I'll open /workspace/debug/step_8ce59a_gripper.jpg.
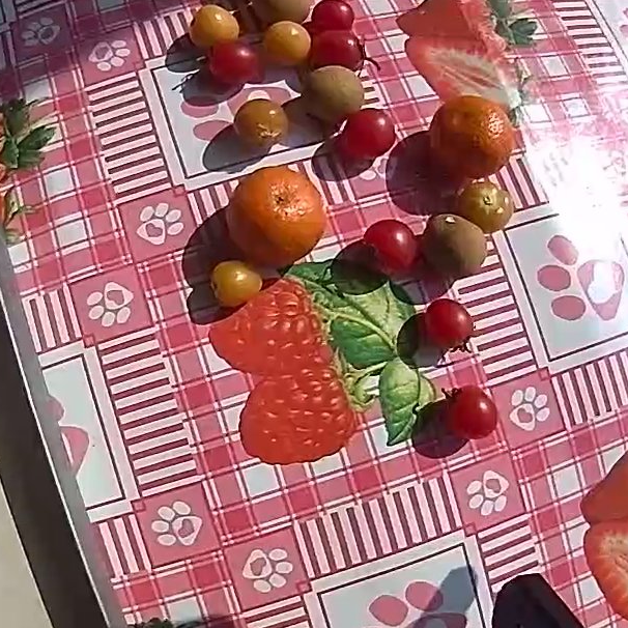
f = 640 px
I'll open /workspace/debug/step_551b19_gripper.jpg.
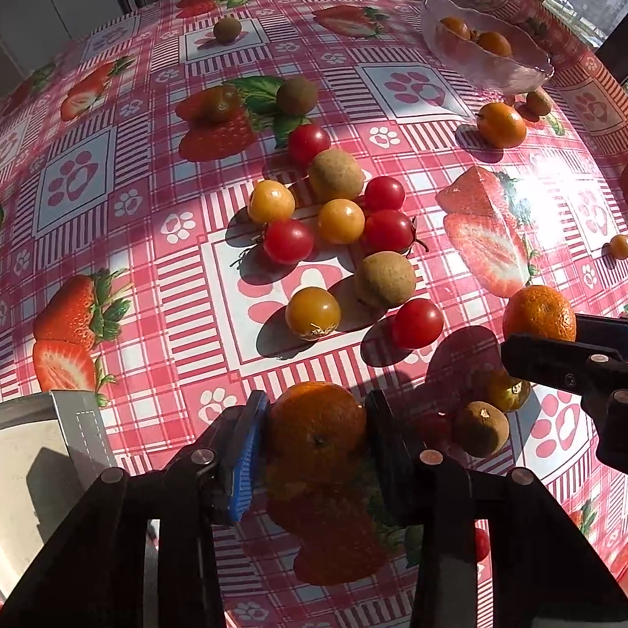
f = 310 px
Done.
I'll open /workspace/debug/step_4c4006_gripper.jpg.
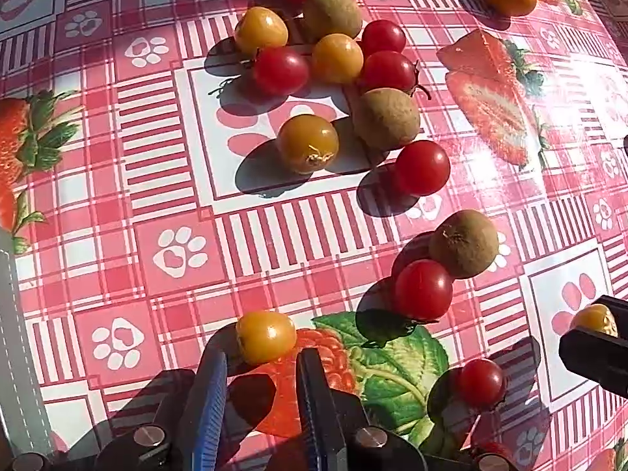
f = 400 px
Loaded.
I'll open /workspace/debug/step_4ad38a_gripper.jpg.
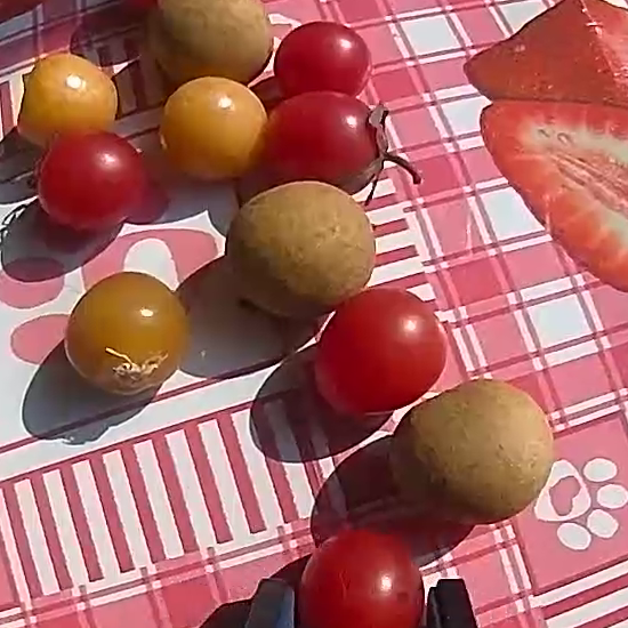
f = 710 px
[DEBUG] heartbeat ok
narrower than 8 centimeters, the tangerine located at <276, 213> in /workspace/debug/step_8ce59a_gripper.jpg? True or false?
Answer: True
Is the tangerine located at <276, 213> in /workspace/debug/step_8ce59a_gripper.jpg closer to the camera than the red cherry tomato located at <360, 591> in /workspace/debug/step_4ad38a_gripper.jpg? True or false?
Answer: False
